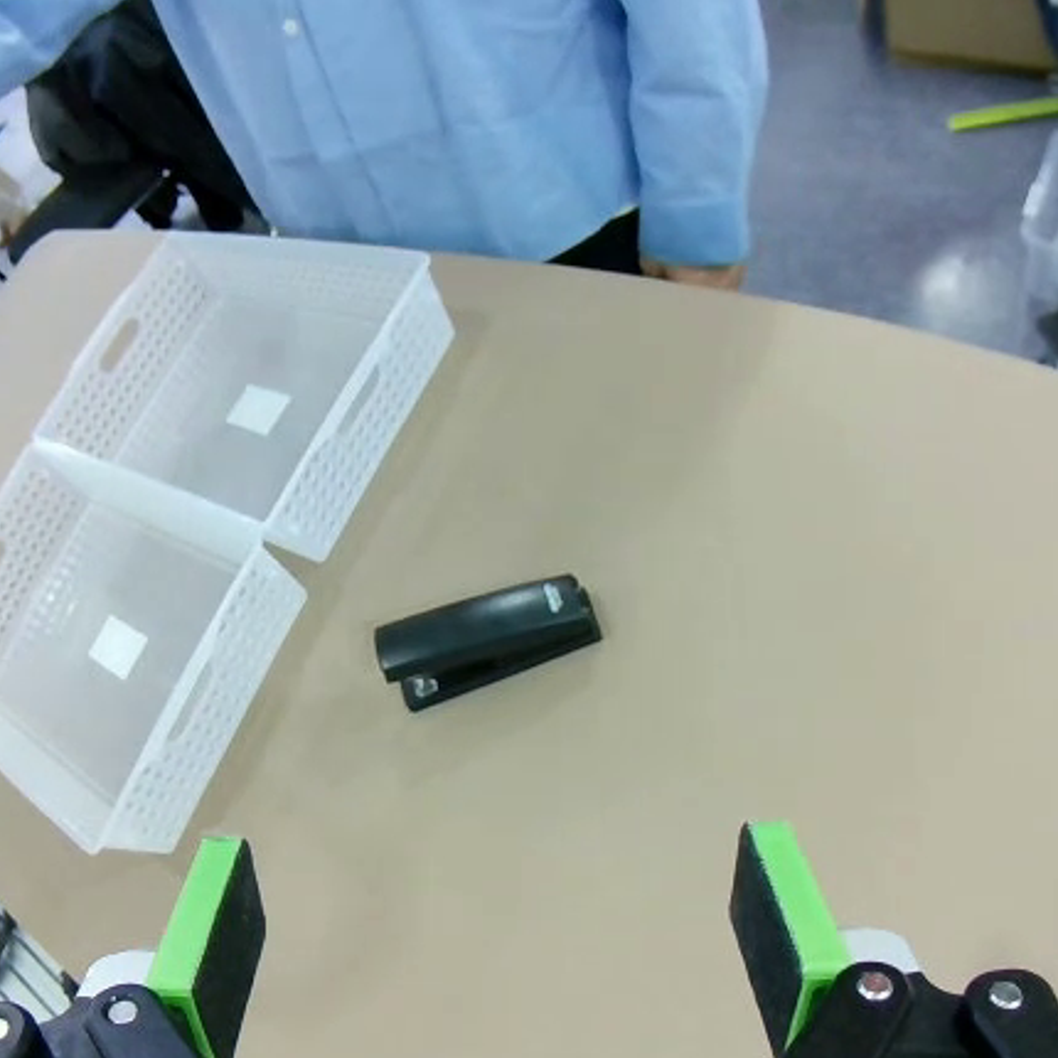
Question: Hey, which is nearer the camera, the small black stapler at pixel (446, 653) or the small white label at pixel (119, 648)?
Answer: small black stapler

Question: Measure the straight-line distance from the small white label at pixel (119, 648) to the small black stapler at pixel (446, 653). Report lengths in inches. Just the number.
Answer: 11.5

Question: real length of the small black stapler at pixel (446, 653)? Report lengths in inches. Just the number.
Answer: 4.4

